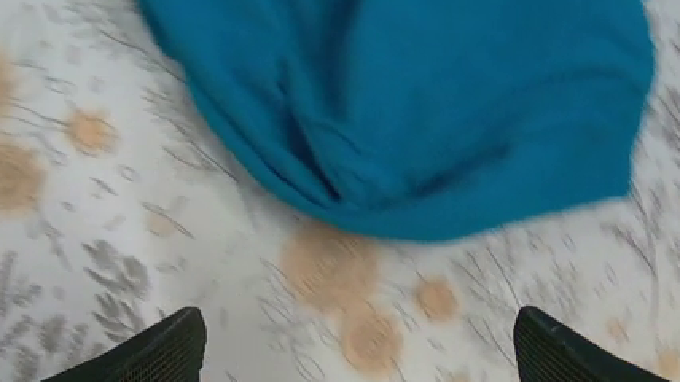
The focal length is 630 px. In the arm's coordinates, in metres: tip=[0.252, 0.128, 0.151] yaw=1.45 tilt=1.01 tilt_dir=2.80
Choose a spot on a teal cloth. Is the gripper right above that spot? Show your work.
Teal cloth: pixel (418, 54)
Spot straight below the gripper: (257, 313)
Gap right in the image ≈ 0.061 m
Gap up in the image ≈ 0.113 m
Image right, in the arm's axes = (cos(yaw), sin(yaw)) = (cos(1.45), sin(1.45)) = (0.121, 0.993)
Image up, in the arm's axes = (-sin(yaw), cos(yaw)) = (-0.993, 0.121)
Move = gap right × image right + gap up × image up = 0.061 × (0.121, 0.993) + 0.113 × (-0.993, 0.121) = (-0.105, 0.074) m
Target = tip + move = (0.252, 0.128) + (-0.105, 0.074) = (0.147, 0.202) m
Length of the move = √((-0.105)² + 0.074²) = 0.128 m
Lined up (within 0.02 m)? 0.128 ≥ 0.02, so no
